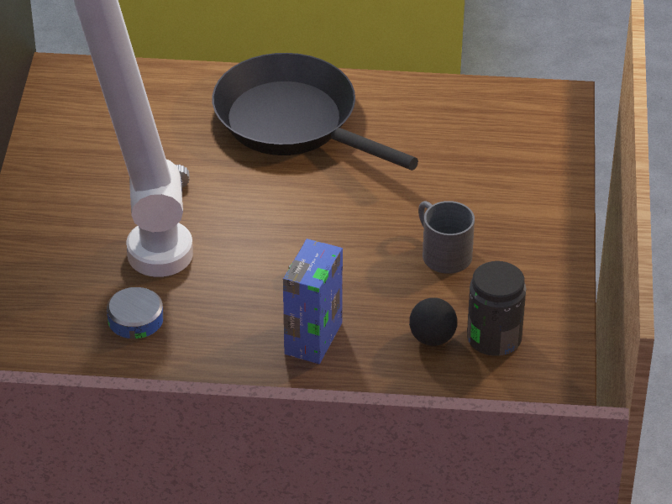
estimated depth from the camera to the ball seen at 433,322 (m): 3.36
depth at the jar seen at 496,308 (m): 3.32
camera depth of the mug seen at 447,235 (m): 3.47
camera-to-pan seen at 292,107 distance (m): 3.81
